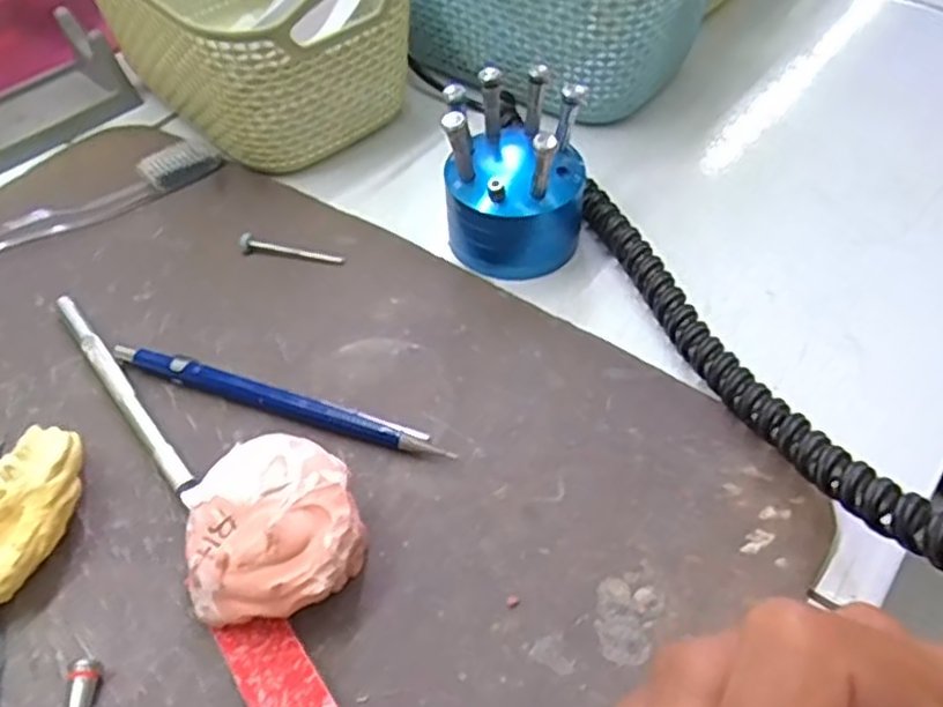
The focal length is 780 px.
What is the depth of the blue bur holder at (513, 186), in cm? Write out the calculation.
Opposite edges: (497, 68), (498, 279)
Actual size across the line of sight ≈ 8.8 cm
Size in the image = sqrt((498 - 497)^2 + (279 - 68)^2) = 211 px
Depth = focal length * actual size / size in the image = 780 * 8.8 / 211 = 32.5 cm
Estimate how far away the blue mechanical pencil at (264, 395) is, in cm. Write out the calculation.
Opposite edges: (113, 349), (457, 457)
Actual size across the line of sight ≈ 13.3 cm
Size in the image = sqrt((457 - 113)^2 + (457 - 349)^2) = 361 px
Depth = focal length * actual size / size in the image = 780 * 13.3 / 361 = 28.7 cm
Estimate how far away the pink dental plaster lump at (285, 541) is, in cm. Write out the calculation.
Opposite edges: (275, 432), (275, 618)
Actual size across the line of sight ≈ 5.8 cm
Size in the image = 618 - 432 = 186 px
Depth = focal length * actual size / size in the image = 780 * 5.8 / 186 = 24.3 cm
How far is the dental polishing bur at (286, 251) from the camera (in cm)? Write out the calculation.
Opposite edges: (240, 245), (344, 258)
Actual size across the line of sight ≈ 4.6 cm
Size in the image = sqrt((344 - 240)^2 + (258 - 245)^2) = 105 px
Depth = focal length * actual size / size in the image = 780 * 4.6 / 105 = 34.2 cm
